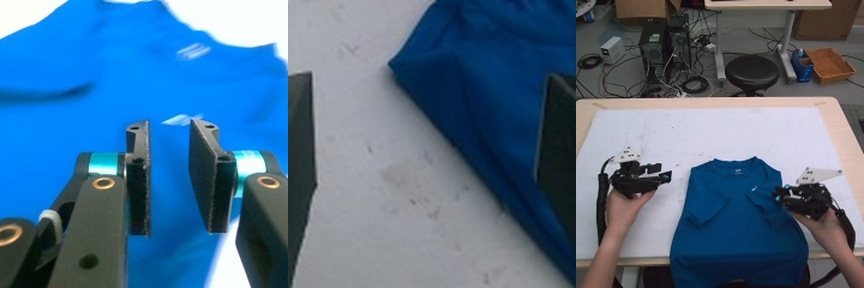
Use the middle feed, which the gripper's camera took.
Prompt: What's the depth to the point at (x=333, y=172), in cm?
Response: ~17.1 cm

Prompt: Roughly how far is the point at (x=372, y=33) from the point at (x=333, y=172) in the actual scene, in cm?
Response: ~7.3 cm

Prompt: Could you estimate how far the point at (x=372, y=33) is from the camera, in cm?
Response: ~21.8 cm

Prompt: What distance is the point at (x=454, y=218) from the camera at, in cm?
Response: ~17.6 cm

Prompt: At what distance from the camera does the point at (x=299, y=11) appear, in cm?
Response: ~21.1 cm

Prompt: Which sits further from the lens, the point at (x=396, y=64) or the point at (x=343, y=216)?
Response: the point at (x=396, y=64)

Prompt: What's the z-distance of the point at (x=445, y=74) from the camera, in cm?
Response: ~18.5 cm

